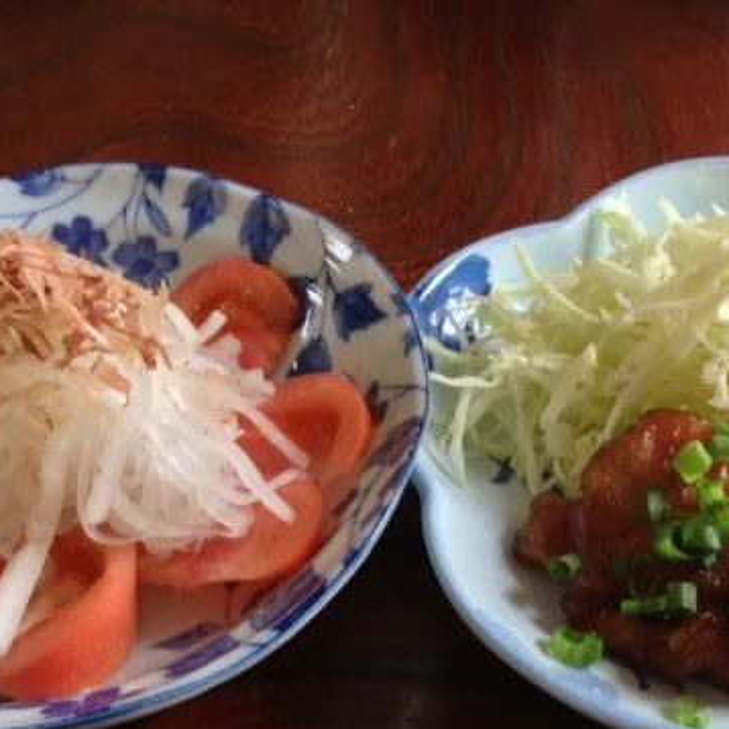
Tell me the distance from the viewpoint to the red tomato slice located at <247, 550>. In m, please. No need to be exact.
0.50 m or so.
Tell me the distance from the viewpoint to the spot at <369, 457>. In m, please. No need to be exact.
0.52 m or so.
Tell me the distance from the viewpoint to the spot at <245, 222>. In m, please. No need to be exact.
0.58 m or so.
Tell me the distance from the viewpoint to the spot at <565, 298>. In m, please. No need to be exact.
0.57 m or so.
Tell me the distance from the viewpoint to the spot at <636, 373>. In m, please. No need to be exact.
0.54 m or so.
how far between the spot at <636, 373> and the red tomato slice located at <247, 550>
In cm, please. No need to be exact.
Somewhere around 13 cm.
